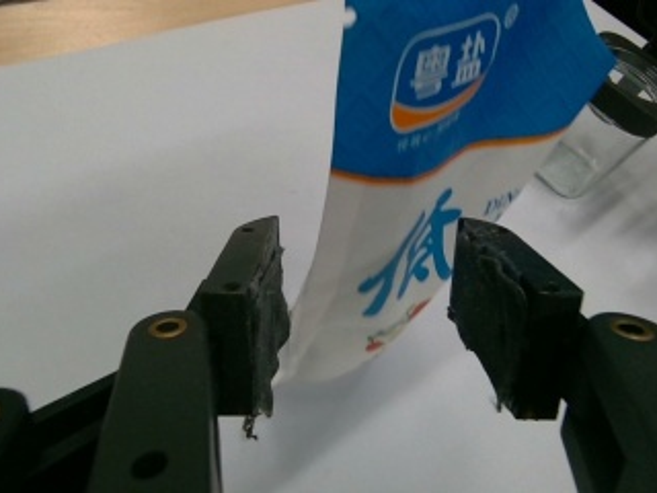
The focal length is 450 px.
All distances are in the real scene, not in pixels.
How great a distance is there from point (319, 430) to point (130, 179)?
161 mm

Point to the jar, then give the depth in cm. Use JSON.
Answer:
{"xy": [621, 114], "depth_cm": 26.9}

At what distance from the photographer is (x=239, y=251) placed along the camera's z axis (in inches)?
3.55

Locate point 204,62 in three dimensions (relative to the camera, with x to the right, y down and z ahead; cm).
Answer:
(-8.5, -12.6, 30.5)

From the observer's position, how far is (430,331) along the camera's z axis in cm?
23.6

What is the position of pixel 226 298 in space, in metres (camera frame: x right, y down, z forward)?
(-0.017, 0.009, 0.075)

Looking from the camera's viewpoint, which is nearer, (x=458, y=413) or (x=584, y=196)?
(x=458, y=413)

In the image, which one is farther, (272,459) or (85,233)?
(85,233)

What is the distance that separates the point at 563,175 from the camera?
1.034ft

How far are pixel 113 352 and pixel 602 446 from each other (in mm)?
182

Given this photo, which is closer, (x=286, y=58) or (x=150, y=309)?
(x=150, y=309)

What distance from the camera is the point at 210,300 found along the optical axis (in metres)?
0.076

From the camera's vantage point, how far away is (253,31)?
33.9 centimetres

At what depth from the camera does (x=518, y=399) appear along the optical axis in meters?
0.080

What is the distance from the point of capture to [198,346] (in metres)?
0.068

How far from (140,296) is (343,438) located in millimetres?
112

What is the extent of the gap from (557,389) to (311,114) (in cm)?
26.0

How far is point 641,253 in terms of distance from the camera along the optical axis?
318mm
